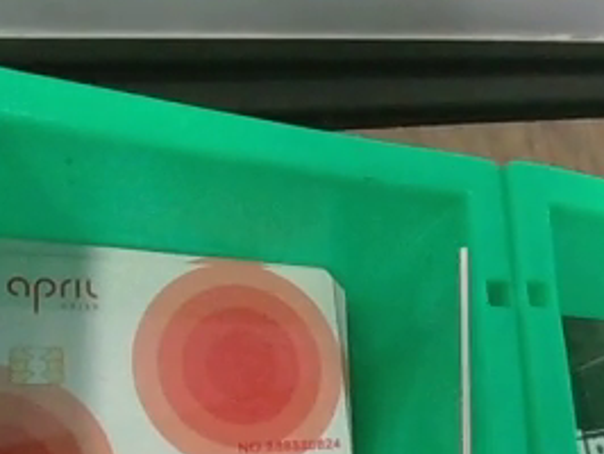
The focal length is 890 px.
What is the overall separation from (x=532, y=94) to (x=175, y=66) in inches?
5.80

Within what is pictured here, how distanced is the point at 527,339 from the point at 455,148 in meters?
0.131

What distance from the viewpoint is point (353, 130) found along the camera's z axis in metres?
0.304

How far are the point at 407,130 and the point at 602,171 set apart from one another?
8.4 cm

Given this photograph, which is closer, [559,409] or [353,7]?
[559,409]

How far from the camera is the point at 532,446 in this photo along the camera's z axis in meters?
0.186

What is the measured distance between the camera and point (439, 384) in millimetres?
208

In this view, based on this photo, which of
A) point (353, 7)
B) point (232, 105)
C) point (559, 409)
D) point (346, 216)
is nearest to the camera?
point (559, 409)

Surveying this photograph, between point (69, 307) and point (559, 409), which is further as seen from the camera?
point (69, 307)

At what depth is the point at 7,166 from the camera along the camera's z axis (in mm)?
197

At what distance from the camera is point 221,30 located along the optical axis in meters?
0.362

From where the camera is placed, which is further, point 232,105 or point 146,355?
point 232,105

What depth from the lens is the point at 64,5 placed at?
1.081 feet

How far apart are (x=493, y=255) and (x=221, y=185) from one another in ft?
0.208

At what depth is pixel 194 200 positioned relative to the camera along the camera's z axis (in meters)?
0.212

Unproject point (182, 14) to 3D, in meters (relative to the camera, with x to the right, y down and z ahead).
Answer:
(-0.041, -0.076, 0.348)

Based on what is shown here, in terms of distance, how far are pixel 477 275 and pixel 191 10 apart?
0.188m

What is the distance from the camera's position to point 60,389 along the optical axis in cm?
21.6

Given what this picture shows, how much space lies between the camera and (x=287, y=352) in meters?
0.237

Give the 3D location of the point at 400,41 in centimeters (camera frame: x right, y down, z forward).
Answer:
(4.3, -7.8, 39.0)

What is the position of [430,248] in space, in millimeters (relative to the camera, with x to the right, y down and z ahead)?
(32, 5, 222)

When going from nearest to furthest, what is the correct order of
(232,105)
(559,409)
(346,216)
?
(559,409)
(346,216)
(232,105)

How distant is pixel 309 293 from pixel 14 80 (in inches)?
3.76
